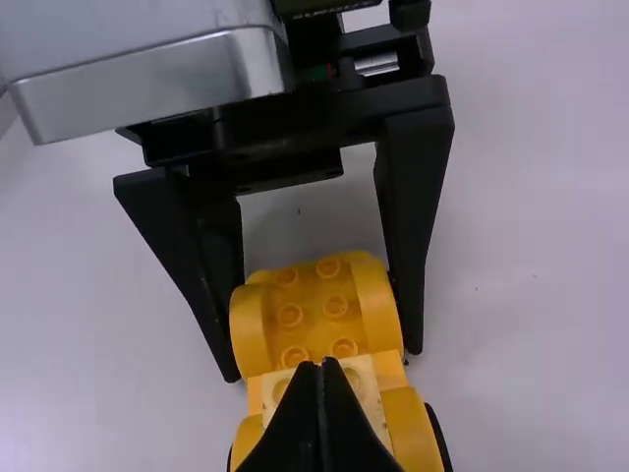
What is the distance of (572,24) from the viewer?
0.239 metres

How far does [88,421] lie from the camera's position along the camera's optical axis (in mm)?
146

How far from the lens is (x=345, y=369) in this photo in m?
0.105

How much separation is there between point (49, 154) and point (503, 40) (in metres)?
0.306

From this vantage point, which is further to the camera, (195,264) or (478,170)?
(478,170)

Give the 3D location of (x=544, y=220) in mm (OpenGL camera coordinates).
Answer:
(97, 8, -161)

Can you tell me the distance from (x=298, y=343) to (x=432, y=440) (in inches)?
1.89

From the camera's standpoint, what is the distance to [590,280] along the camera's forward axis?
0.470 feet

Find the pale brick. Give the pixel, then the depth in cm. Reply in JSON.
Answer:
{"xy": [369, 378], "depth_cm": 10.5}

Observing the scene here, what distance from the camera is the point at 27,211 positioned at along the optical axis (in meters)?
0.226

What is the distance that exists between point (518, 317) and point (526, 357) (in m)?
0.015

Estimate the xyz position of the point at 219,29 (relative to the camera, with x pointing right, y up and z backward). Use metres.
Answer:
(-0.017, 0.037, -0.068)

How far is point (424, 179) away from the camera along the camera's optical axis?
4.29 inches

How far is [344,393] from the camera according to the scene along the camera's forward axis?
7.4 centimetres

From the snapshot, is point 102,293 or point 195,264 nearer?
point 195,264

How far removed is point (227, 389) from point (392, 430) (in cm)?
7.3

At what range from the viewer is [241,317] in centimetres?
11.9

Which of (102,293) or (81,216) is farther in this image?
(81,216)
